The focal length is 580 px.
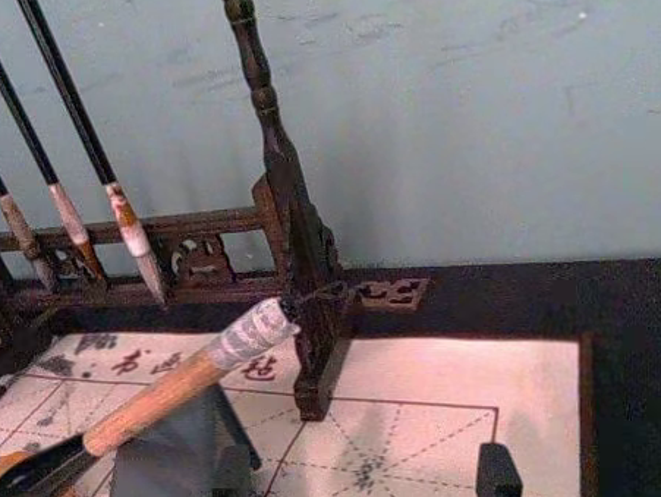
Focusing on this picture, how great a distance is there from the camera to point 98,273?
0.369m

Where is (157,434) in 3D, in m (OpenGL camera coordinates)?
(-0.071, -0.076, -0.232)

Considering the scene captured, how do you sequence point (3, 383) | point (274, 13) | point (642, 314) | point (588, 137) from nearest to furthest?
point (642, 314) < point (588, 137) < point (274, 13) < point (3, 383)

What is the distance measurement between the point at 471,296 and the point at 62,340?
319mm

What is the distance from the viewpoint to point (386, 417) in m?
0.300

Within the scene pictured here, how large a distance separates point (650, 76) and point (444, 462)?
0.788 feet

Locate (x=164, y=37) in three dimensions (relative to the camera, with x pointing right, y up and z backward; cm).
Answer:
(-11.5, 14.7, -41.1)

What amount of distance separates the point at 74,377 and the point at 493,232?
314 mm

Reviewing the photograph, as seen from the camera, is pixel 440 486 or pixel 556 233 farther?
pixel 556 233

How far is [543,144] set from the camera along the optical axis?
0.361 metres

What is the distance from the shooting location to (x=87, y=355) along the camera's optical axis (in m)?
0.430

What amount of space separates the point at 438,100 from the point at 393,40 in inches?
1.82

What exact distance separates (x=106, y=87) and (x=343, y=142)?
0.192 meters

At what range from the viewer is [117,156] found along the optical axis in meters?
0.481

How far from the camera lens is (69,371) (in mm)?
418

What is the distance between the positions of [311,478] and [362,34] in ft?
0.858

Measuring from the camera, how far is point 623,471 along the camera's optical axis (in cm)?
24.1

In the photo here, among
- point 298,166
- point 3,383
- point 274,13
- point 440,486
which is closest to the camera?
point 440,486

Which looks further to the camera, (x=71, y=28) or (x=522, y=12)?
(x=71, y=28)

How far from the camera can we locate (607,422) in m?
0.264

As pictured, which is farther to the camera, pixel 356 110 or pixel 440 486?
pixel 356 110

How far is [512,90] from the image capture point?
0.351m

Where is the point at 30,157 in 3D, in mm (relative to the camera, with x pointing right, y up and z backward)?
(-259, 78, -504)
